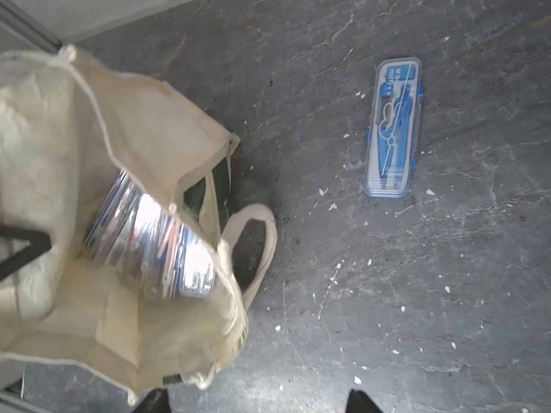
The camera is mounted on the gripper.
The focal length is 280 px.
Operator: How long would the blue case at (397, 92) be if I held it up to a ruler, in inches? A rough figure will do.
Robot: Approximately 6 in.
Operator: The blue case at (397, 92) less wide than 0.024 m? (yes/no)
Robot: no
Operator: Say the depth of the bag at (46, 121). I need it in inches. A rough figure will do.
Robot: Looks like 9 in.
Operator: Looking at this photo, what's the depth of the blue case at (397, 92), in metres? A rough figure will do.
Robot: Estimated at 0.34 m.
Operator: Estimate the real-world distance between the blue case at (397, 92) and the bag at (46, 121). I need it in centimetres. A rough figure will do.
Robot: Best guess: 37 cm.
